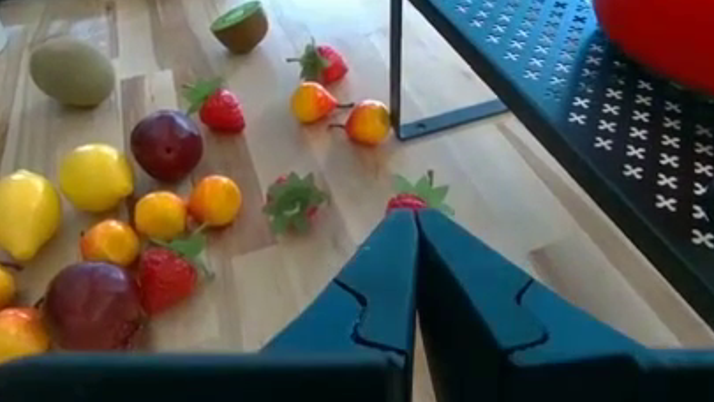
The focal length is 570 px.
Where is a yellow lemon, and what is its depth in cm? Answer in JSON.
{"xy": [96, 171], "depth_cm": 36.0}
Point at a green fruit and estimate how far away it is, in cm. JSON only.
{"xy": [71, 67], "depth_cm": 45.1}
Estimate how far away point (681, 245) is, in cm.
17.3
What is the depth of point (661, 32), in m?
0.206
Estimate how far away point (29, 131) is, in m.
0.449
